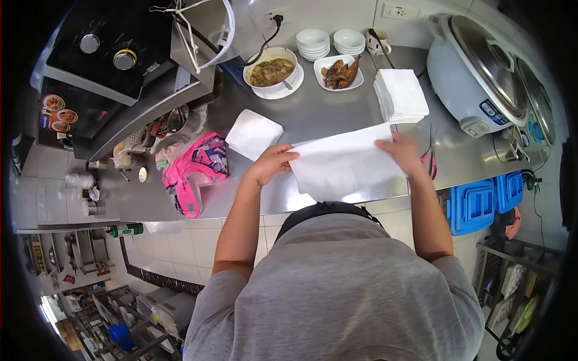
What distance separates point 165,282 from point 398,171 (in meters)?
2.58

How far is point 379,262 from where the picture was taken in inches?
7.85

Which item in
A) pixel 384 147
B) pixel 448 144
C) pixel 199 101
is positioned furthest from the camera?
pixel 199 101

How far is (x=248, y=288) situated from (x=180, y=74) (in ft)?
1.06

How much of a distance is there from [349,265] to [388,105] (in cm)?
46.6

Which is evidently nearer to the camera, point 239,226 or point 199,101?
point 239,226

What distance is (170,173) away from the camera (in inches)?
22.06

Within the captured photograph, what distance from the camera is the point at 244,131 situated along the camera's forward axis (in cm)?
55.1

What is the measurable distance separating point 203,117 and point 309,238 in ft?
2.03

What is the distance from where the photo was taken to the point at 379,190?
52.3 cm

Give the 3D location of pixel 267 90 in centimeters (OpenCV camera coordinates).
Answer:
(-7.6, -30.2, 53.2)

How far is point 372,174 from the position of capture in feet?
1.12

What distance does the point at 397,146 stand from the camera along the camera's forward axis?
34.9 cm

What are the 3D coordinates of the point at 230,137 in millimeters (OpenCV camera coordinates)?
(-196, -154, 563)

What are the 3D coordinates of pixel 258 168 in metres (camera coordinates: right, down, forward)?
(-0.073, -0.036, 0.406)

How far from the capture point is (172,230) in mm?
1161

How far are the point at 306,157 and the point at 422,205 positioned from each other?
277 mm

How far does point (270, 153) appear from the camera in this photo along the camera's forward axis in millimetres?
432

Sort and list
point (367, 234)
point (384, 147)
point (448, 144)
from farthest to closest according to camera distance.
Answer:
1. point (448, 144)
2. point (384, 147)
3. point (367, 234)

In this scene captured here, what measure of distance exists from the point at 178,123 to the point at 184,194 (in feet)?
1.02

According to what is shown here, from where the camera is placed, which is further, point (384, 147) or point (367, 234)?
point (384, 147)

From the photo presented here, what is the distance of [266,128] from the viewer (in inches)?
21.28
